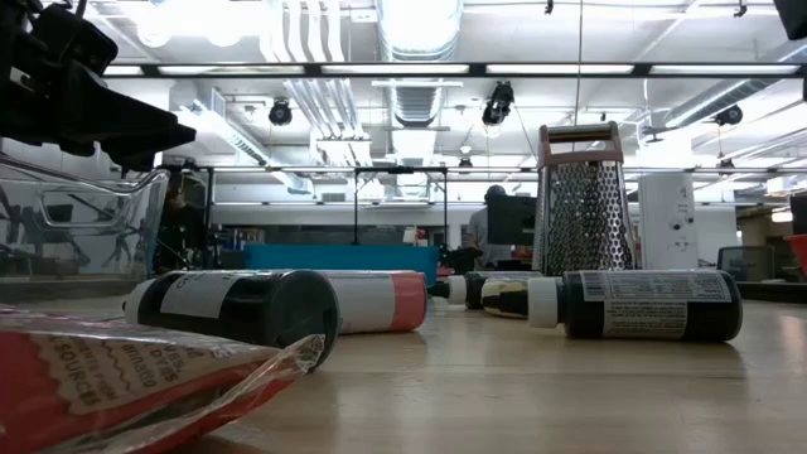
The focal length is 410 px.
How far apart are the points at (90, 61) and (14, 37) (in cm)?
10.0
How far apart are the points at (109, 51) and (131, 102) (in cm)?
9.7
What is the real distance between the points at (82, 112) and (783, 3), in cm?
48.5
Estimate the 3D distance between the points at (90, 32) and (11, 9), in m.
0.070
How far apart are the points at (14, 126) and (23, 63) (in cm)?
5.0
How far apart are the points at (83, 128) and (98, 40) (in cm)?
10.3
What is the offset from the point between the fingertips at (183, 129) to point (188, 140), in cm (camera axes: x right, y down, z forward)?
-0.4, 0.6, 1.7
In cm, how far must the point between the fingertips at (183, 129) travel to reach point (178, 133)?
2.1
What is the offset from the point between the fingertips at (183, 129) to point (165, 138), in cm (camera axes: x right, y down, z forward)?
-2.5, 0.4, 1.7
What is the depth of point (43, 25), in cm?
33.3
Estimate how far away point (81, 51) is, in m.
0.352
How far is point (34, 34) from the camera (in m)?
0.333
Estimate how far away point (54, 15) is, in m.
0.335
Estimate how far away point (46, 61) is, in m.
0.333
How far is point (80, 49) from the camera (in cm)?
35.1
